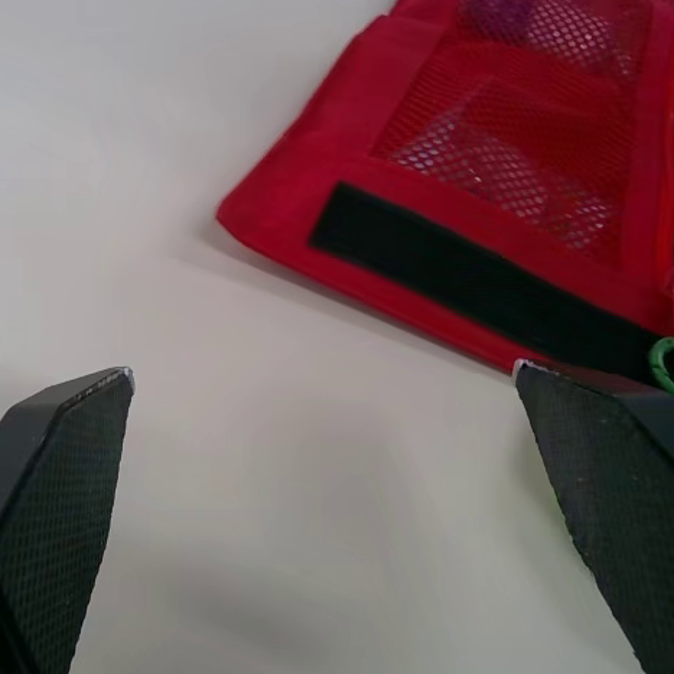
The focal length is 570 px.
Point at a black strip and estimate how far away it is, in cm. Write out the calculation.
Position in the image: (459, 277)
Opposite edges: (321, 209), (647, 362)
Apparent span = sqrt((647 - 321)**2 + (362 - 209)**2) = 360 px
Real span ~ 10.4 cm
Depth = focal length * real span / apparent span = 570 * 10.4 / 360 = 16.5 cm
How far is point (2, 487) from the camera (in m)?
0.062
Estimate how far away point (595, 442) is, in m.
0.077
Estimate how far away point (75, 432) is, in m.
0.075
